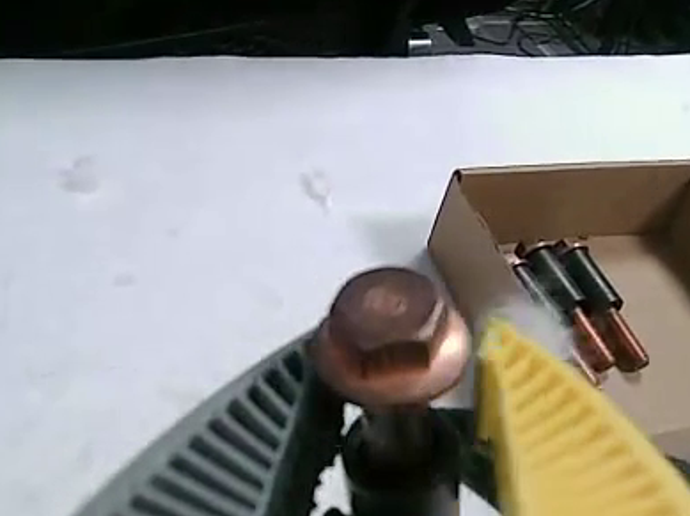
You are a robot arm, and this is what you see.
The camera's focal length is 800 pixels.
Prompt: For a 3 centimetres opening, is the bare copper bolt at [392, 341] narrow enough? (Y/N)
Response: Y

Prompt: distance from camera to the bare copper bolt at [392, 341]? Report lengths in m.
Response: approximately 0.103 metres

